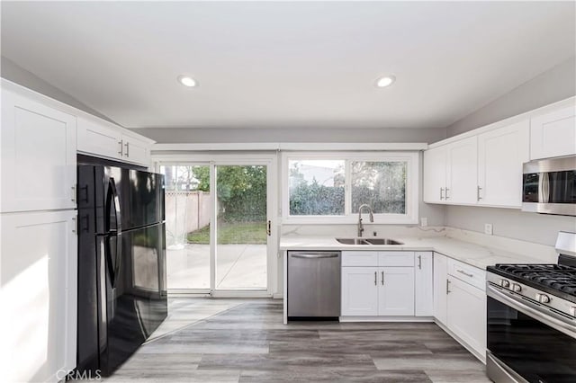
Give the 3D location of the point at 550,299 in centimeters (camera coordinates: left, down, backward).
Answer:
(-155, 64, -164)

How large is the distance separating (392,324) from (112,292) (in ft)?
9.15

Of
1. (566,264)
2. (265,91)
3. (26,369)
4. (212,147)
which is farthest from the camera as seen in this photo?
(212,147)

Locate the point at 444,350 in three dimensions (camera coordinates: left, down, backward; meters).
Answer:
(-1.44, 1.47, -2.56)

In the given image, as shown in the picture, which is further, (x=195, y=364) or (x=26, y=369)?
(x=195, y=364)

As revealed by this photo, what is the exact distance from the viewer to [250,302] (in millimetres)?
3693

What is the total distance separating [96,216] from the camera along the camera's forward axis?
2098mm

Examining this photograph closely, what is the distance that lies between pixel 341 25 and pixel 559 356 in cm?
247

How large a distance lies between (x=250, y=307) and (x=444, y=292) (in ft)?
7.35

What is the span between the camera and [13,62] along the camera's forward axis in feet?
7.45

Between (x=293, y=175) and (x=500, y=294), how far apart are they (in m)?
2.62

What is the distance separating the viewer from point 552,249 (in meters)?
2.31

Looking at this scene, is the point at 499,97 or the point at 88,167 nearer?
the point at 88,167

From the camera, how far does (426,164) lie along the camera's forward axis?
372 centimetres

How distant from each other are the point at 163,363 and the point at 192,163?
2.48 m

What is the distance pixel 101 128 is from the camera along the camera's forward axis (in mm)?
2336

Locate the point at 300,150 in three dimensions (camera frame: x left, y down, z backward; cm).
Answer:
(-17, -57, -383)

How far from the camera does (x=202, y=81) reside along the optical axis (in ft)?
8.83

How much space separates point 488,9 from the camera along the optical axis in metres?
1.84

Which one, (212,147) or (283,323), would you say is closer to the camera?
(283,323)

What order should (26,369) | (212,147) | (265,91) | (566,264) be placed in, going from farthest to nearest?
1. (212,147)
2. (265,91)
3. (566,264)
4. (26,369)

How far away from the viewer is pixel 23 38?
80.6 inches

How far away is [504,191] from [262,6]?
8.03 feet
